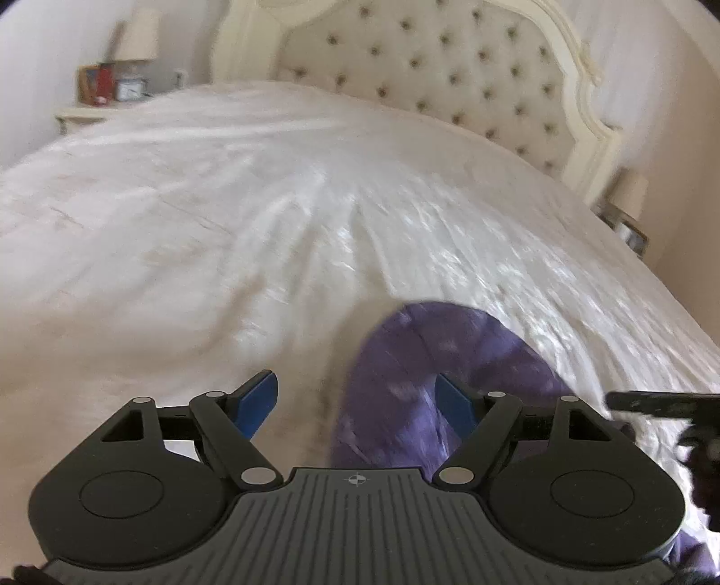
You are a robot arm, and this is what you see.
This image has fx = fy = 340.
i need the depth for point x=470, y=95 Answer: 103.2 centimetres
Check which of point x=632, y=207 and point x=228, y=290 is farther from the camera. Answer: Point x=632, y=207
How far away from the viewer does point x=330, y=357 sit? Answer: 25.0 centimetres
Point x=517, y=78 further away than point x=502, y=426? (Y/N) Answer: Y
